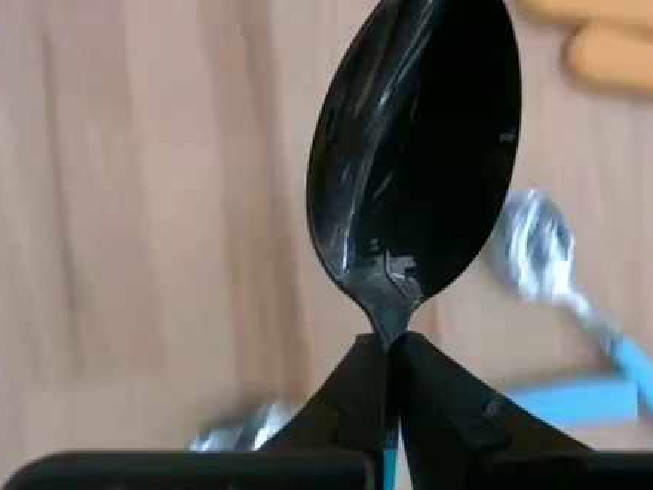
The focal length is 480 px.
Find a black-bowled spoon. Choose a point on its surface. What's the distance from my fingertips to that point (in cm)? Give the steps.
Where the fingertips would meet: at (387, 351), depth ≈ 10.9 cm
Black-bowled spoon: at (413, 156), depth ≈ 10.2 cm
Ahead = object depth − fingertip depth = 10.2 − 10.9 = -0.7 cm
Right of the fingertips ≈ 0.5 cm
Down from the fingertips ≈ -4.3 cm
Distance = √(ahead² + right² + down²) = √((-0.7)² + 0.5² + (-4.3)²) = 4.4 cm
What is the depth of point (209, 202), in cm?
15.7
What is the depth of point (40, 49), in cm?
14.7
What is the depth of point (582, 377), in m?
0.176
